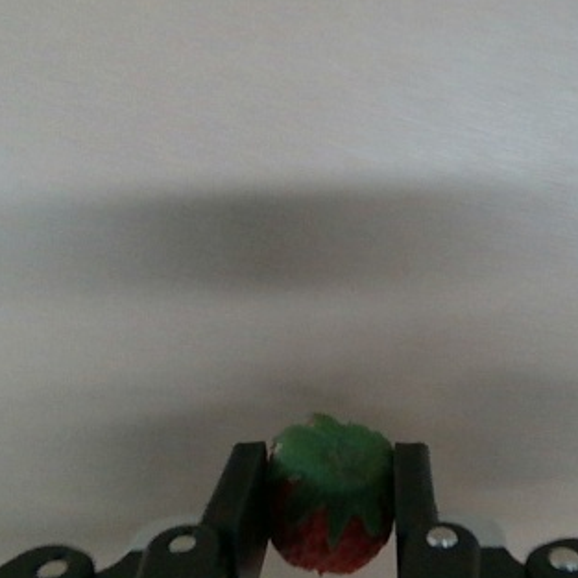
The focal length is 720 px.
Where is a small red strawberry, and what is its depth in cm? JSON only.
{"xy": [329, 477], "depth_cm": 14.7}
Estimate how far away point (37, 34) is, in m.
0.208
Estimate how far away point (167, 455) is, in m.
0.215
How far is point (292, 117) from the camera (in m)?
0.206
